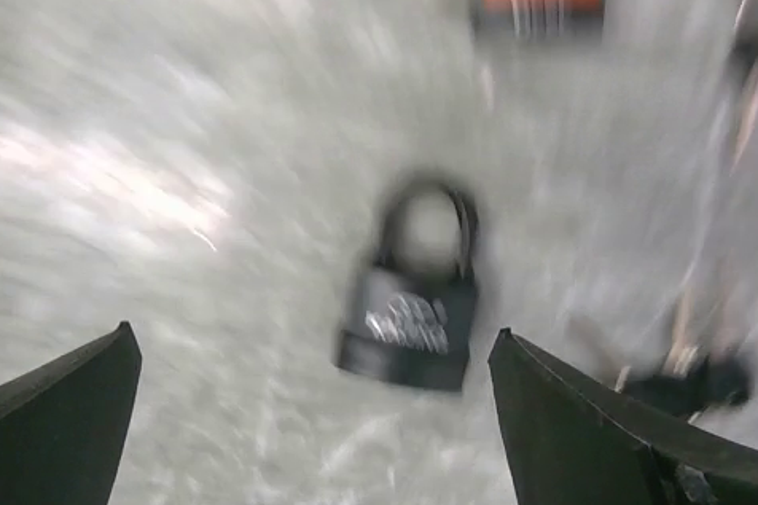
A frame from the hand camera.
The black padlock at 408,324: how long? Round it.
Around 9 centimeters
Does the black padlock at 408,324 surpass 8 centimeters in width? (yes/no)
No
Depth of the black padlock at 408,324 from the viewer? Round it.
Around 26 centimeters
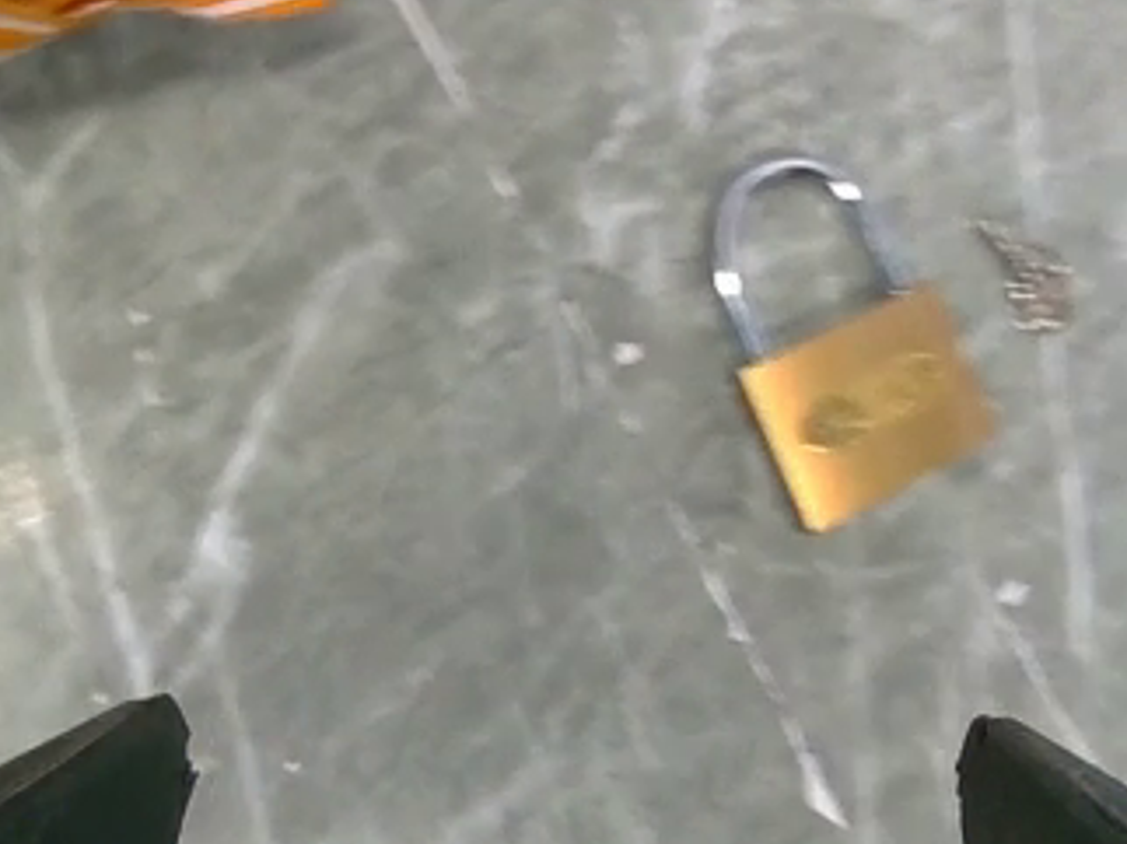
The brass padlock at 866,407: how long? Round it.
Around 10 centimeters
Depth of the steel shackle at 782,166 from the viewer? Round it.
Around 39 centimeters
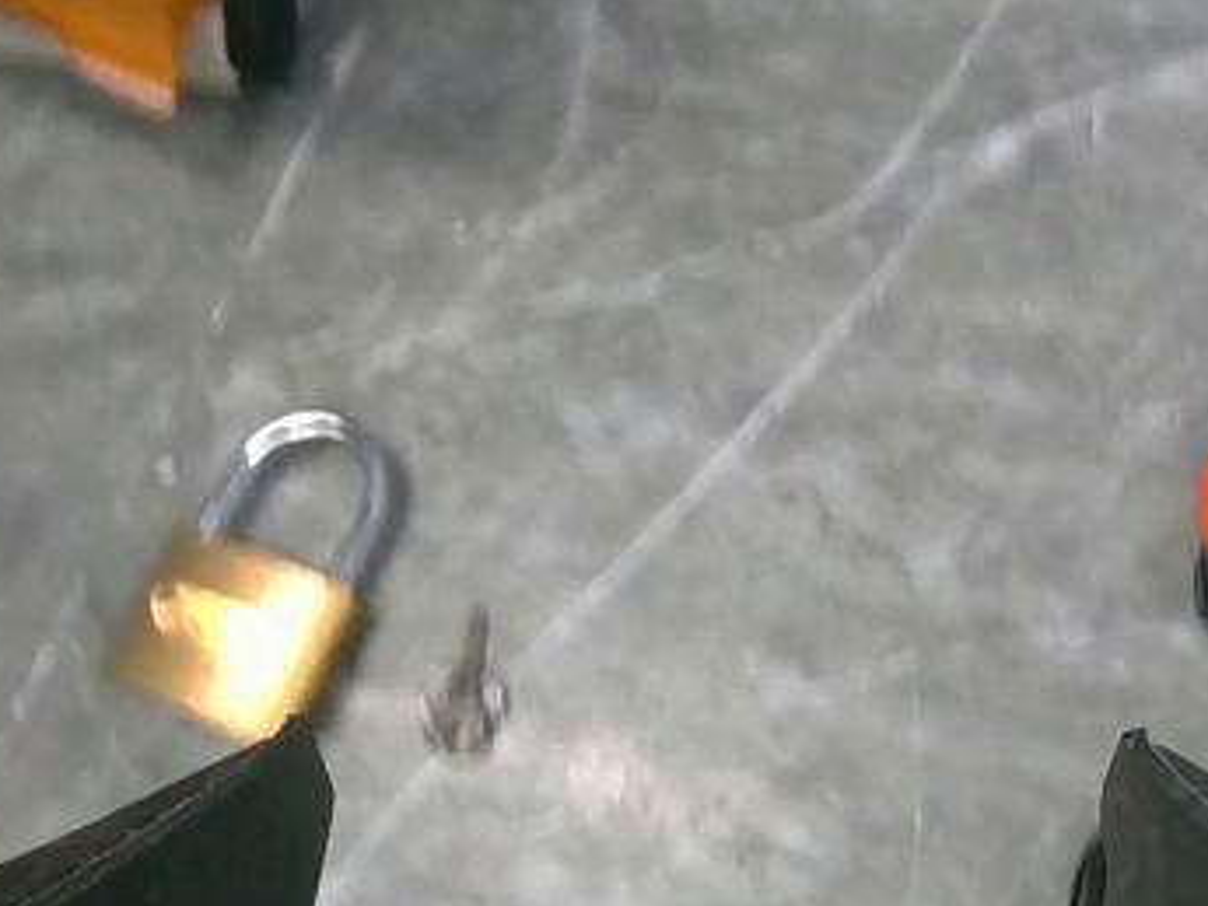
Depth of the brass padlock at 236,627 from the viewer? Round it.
Around 40 centimeters
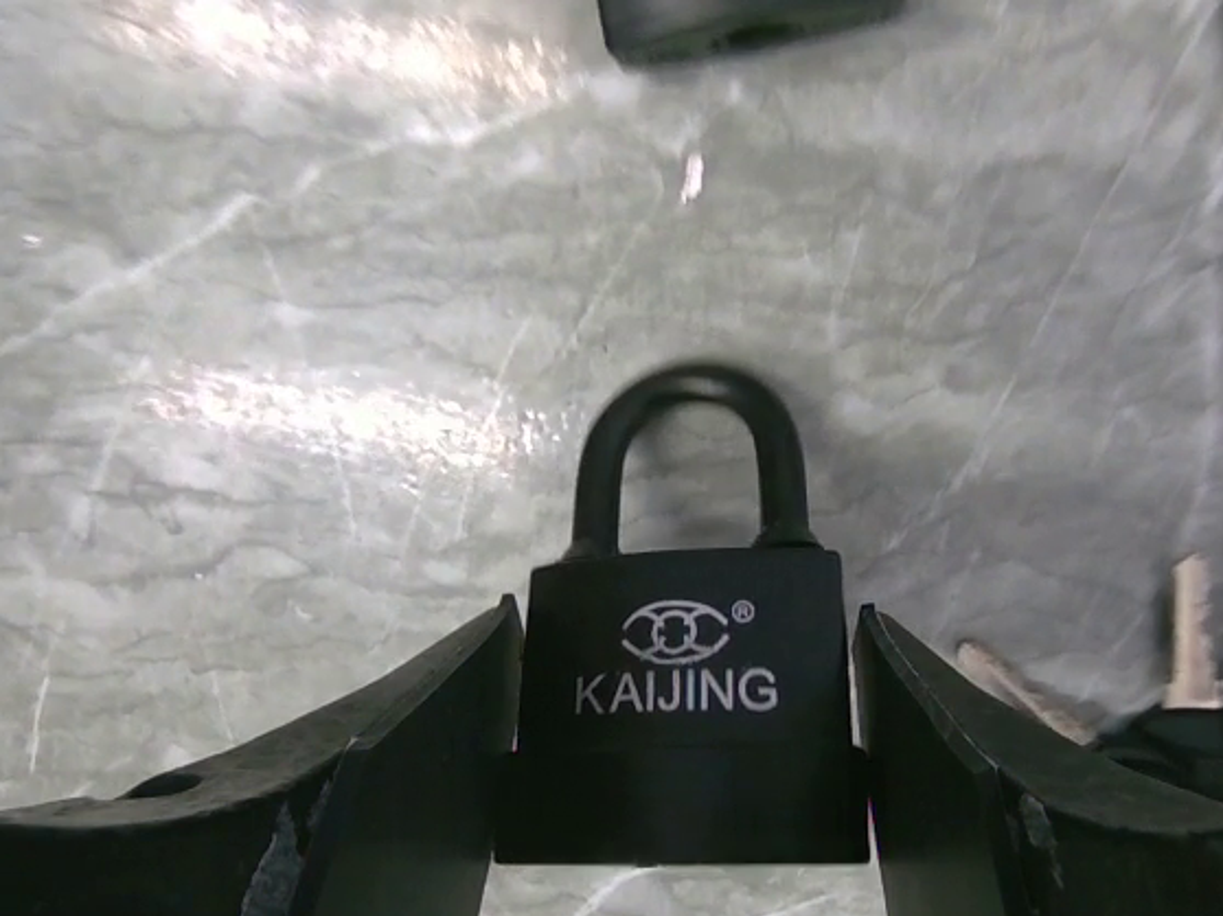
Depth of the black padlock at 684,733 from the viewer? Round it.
Around 12 centimeters
